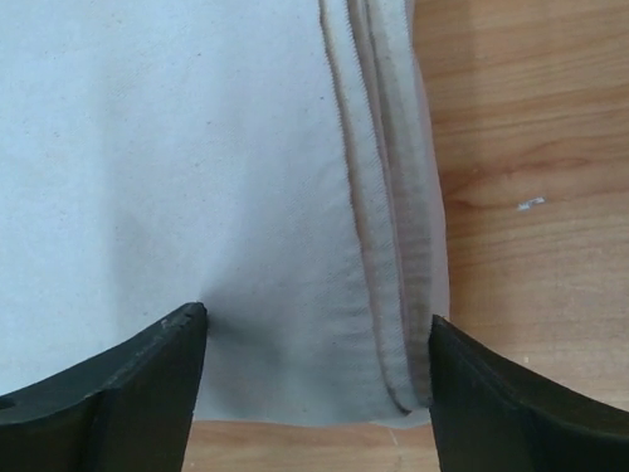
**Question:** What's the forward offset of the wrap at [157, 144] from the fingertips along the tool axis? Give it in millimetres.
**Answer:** 44

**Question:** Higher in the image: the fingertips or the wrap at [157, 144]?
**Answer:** the wrap at [157, 144]

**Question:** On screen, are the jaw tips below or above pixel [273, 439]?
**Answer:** above

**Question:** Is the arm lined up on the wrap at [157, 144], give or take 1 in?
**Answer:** no

